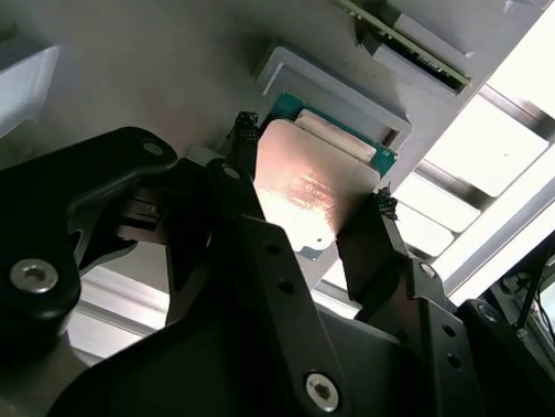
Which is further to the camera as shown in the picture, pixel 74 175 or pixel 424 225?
pixel 424 225

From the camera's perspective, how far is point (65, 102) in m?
0.167

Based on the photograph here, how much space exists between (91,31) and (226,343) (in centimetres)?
13.0

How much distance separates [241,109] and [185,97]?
0.85 inches

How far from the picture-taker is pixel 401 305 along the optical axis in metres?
0.106

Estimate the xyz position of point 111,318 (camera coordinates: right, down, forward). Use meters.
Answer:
(-0.093, 0.061, 0.243)

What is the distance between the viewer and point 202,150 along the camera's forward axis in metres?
0.125

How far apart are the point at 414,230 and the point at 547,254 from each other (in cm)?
99.3

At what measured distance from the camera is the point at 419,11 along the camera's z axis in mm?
148

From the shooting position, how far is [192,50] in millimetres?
156

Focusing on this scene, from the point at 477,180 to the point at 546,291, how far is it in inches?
47.64

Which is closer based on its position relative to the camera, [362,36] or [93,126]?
[362,36]

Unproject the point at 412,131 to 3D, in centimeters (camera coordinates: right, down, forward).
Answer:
(4.9, -2.8, 15.9)

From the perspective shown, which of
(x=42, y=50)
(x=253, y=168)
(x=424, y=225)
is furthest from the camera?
(x=424, y=225)

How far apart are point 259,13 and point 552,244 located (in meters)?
1.097

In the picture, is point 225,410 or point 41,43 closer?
point 225,410

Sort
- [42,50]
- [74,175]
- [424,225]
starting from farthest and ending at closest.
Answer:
[424,225], [42,50], [74,175]

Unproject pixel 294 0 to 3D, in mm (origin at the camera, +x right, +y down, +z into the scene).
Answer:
(6, -70, 146)

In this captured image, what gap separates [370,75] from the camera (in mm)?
159

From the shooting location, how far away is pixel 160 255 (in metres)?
0.208

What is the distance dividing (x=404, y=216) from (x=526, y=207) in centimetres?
5.6

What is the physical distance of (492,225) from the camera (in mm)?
205

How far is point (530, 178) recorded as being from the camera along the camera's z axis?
0.191 meters
